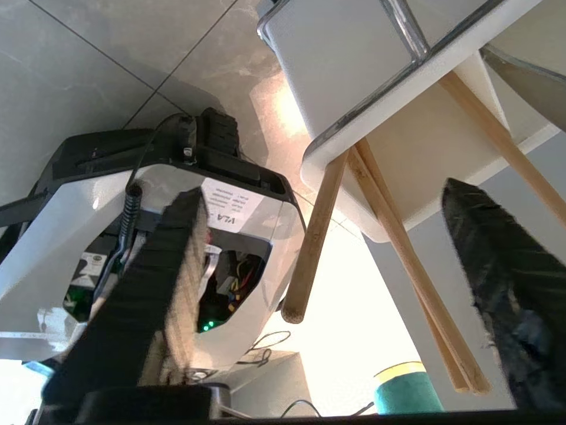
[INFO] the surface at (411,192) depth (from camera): 19.6 centimeters
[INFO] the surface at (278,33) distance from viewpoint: 24.9 centimeters
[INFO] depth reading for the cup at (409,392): 197.8 centimeters
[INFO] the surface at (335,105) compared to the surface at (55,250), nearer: The surface at (335,105)
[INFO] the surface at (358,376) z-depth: 201.2 centimeters
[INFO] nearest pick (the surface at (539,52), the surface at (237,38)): The surface at (539,52)
